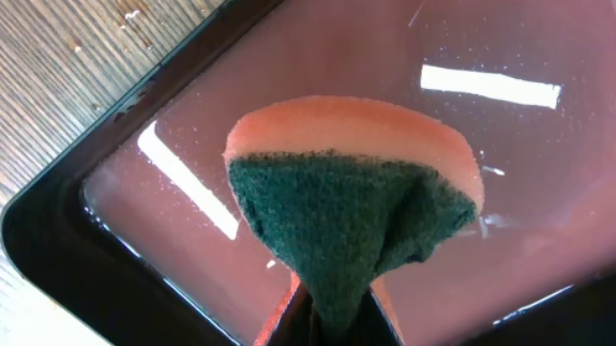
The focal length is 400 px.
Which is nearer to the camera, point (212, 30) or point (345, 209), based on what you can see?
point (345, 209)

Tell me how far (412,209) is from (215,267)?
13.6 cm

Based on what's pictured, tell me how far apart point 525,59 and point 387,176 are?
98mm

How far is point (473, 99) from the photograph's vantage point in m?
0.144

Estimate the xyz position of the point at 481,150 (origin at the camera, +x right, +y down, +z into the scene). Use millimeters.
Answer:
(68, -9, 152)

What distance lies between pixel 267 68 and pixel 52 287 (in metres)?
0.117

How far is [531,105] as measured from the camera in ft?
0.468

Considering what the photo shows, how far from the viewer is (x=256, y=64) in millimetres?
147

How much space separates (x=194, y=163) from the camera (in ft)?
0.550

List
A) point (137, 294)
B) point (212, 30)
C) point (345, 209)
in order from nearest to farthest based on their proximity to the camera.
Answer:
point (345, 209)
point (212, 30)
point (137, 294)

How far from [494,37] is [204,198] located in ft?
0.426

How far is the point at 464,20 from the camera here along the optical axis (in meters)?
0.133

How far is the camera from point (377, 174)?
7.2cm

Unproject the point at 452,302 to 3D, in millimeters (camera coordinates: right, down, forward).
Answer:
(68, 61, 186)

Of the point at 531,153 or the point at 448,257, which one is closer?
the point at 531,153

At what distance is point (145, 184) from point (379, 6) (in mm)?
119

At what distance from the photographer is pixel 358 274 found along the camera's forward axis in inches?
2.94

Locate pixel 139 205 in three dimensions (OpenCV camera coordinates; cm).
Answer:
(-7.3, 1.4, 18.0)

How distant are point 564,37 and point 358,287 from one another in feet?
0.389

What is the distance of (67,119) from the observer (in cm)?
17.4

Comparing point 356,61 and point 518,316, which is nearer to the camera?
point 356,61

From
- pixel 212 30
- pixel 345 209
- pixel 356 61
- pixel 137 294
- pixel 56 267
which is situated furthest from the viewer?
pixel 137 294

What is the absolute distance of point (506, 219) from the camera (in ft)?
0.538
